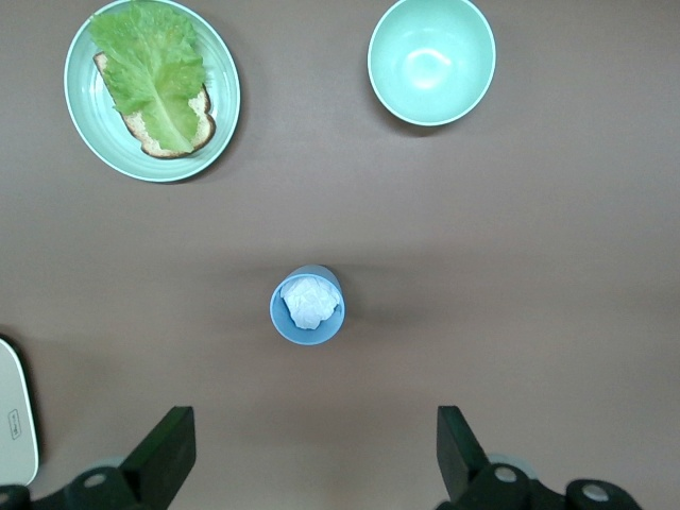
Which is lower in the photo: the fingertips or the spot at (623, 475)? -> The spot at (623, 475).
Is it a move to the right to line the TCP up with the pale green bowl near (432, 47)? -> Yes.
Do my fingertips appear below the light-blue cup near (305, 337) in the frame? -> Yes.
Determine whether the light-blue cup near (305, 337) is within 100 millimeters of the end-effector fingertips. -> No.
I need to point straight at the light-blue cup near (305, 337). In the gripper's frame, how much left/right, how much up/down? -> 32 millimeters left, 49 millimeters down.
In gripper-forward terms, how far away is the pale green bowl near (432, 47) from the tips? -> About 327 millimeters.
